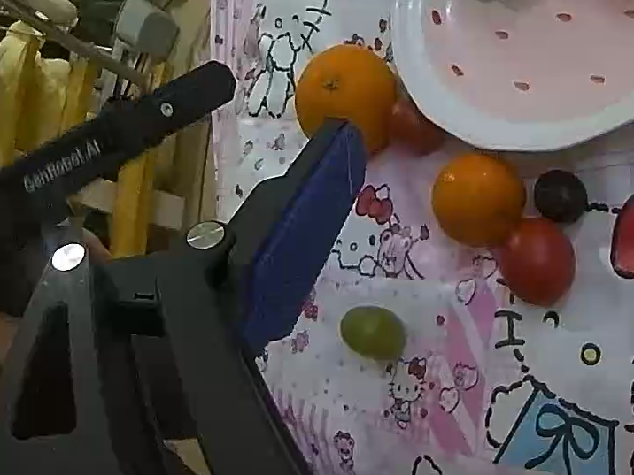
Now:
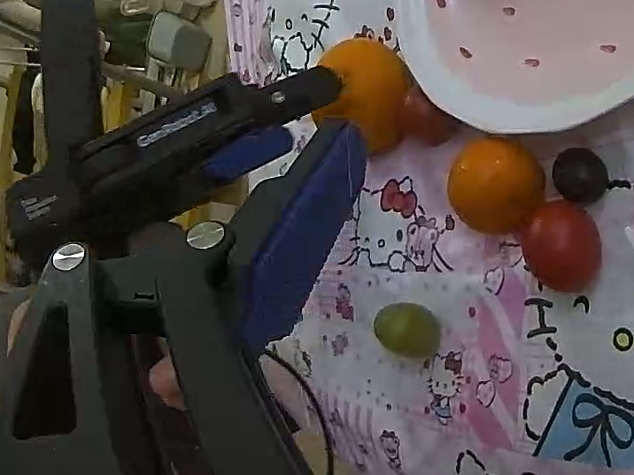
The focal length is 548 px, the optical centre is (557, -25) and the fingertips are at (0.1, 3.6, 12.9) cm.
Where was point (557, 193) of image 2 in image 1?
[536, 211]
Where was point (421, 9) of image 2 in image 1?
[417, 23]
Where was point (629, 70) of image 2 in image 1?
[616, 100]
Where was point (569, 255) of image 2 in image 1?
[546, 270]
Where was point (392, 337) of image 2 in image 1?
[361, 339]
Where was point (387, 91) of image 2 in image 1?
[376, 99]
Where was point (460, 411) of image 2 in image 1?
[421, 416]
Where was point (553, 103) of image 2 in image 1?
[541, 125]
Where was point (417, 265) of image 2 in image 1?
[388, 271]
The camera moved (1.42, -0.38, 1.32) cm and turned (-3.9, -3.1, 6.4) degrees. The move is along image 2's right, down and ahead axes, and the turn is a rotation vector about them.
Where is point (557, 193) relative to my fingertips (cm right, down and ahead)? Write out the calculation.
In image 1: (536, 211)
Lens distortion: large, but it mostly cancels out here
Corrected for the turn = (536, 211) rotated by (3.9, 3.1, -6.4) degrees = (589, 167)
Disparity in x = 589 - 557 = 32 px
Pixels from centre = 589 - 557 = 32 px
Depth = (focal length * move right - pixels from centre * move ahead) / disparity = (548 * 1.42 - 32 * 1.32) / 32 = (778.16 - 42.24) / 32 = 735.92 / 32 = 23.0 cm
Right of the camera ~ 0.0 cm
Down from the camera ~ 9.7 cm
Offset = (right, down, depth) - fingertips = (0.0, 9.7, 23.0) - (0.1, 3.6, 12.9) = (-0.1, 6.1, 10.1) cm
Would closing now pinch that exact spot? no
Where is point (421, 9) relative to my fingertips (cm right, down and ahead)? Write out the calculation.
In image 1: (417, 23)
Lens distortion: small
Corrected for the turn = (417, 23) rotated by (3.9, 3.1, -6.4) degrees = (453, -1)
Disparity in x = 453 - 421 = 32 px
Pixels from centre = 453 - 557 = -104 px
Depth = (focal length * move right - pixels from centre * move ahead) / disparity = (548 * 1.42 - (-104) * 1.32) / 32 = (778.16 - (-137.28)) / 32 = 915.44 / 32 = 28.6 cm
Right of the camera ~ -7.3 cm
Down from the camera ~ 1.8 cm
Offset = (right, down, depth) - fingertips = (-7.3, 1.8, 28.6) - (0.1, 3.6, 12.9) = (-7.4, -1.8, 15.7) cm
Would closing now pinch that exact spot? no
